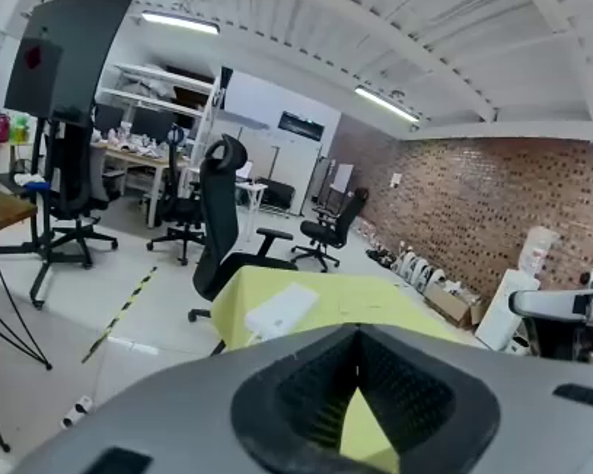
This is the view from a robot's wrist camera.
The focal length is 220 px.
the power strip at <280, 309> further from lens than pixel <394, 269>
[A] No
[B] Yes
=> A
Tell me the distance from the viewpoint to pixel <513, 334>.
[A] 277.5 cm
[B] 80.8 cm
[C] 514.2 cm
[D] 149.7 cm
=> D
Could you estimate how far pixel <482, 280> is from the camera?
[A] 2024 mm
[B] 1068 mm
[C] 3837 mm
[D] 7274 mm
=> A
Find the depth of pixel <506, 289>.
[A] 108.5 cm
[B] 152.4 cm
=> B
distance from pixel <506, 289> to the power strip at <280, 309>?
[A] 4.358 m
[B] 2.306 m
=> B
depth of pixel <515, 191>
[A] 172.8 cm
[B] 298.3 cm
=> A
